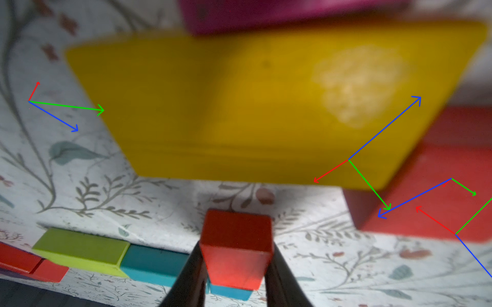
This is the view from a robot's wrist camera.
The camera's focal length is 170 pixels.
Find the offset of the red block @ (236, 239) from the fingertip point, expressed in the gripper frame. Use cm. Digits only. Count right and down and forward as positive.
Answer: [-0.1, -2.7, -1.5]
